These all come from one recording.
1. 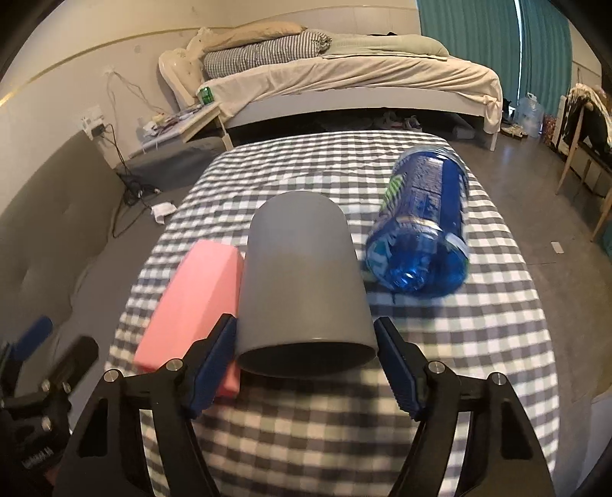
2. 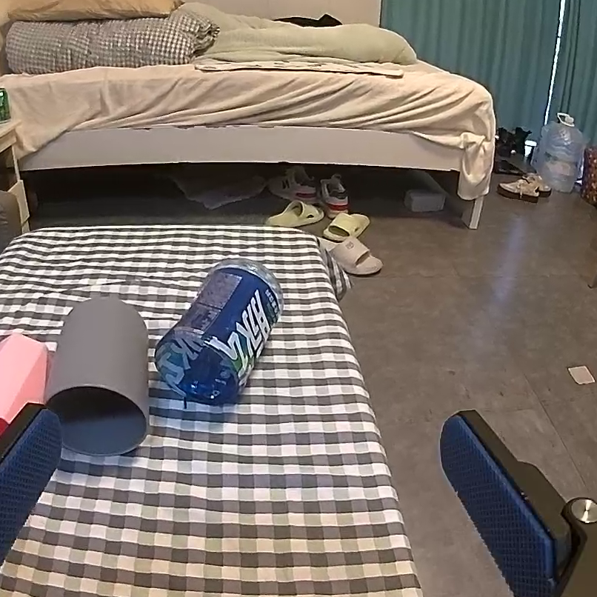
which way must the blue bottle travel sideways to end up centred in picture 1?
left

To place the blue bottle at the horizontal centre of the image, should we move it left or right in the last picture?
right

